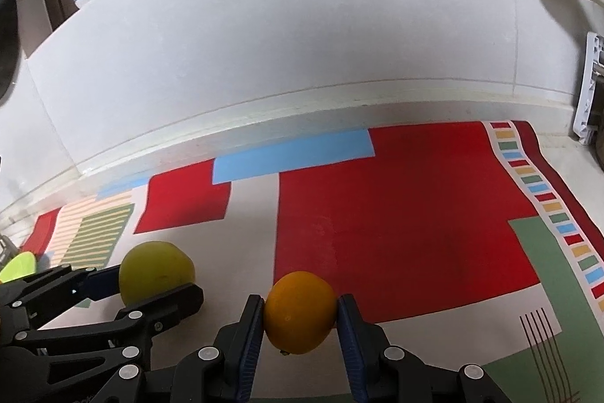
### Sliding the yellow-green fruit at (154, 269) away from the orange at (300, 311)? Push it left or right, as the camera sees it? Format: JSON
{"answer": "left"}

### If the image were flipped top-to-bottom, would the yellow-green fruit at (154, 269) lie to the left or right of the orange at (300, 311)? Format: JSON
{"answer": "left"}

